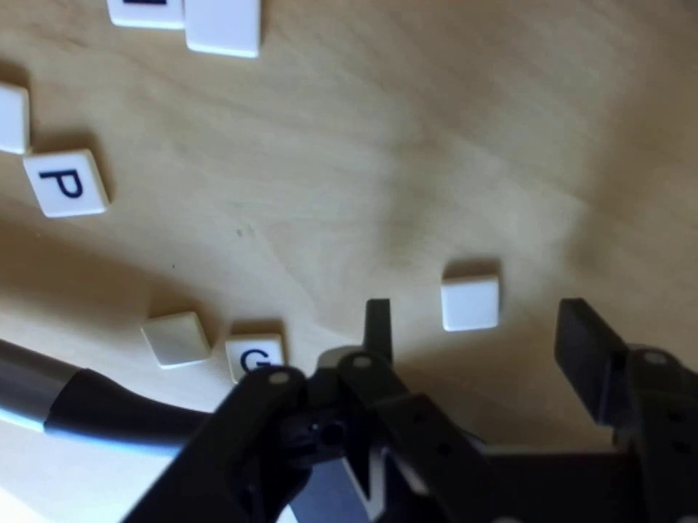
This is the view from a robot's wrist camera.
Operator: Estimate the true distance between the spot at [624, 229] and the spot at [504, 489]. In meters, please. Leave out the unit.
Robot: 0.116
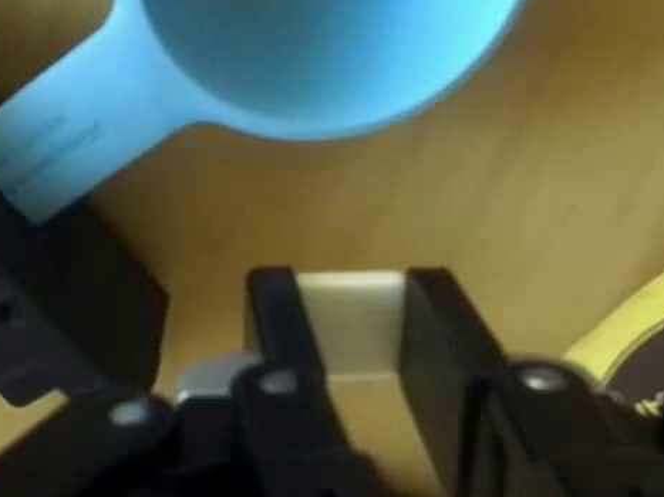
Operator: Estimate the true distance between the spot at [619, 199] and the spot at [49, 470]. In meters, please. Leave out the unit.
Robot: 0.165
